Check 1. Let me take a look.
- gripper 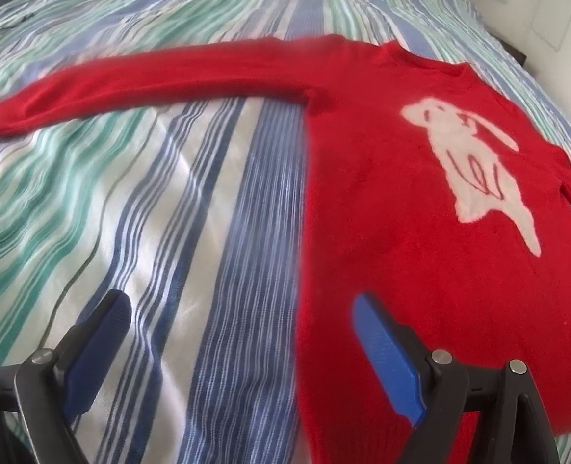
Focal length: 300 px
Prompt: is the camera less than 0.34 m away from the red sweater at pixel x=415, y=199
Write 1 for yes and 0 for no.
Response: 1

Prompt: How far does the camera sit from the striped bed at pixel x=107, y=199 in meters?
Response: 0.153

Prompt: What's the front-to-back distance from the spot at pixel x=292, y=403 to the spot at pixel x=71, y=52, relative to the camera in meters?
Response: 0.138

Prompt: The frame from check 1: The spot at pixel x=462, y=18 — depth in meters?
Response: 0.833

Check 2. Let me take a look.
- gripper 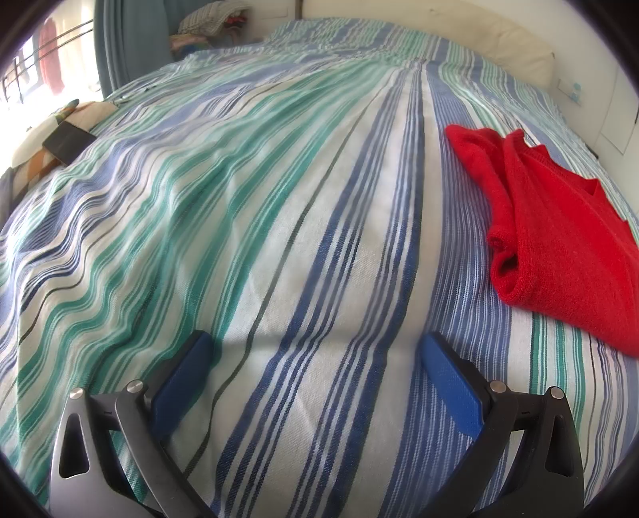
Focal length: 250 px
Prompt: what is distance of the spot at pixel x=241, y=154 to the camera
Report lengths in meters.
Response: 0.145

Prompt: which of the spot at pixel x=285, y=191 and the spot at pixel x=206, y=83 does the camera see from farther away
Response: spot at pixel x=206, y=83

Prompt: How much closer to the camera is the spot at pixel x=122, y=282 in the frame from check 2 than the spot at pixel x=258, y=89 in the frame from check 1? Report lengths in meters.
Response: 0.148

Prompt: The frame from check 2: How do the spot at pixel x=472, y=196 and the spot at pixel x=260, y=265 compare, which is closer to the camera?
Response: spot at pixel x=260, y=265

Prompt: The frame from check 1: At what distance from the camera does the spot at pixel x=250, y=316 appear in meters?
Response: 0.139

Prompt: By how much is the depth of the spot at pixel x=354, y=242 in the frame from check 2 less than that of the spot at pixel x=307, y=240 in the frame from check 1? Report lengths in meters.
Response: 0.059

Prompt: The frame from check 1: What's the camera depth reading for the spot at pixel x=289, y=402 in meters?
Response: 0.117

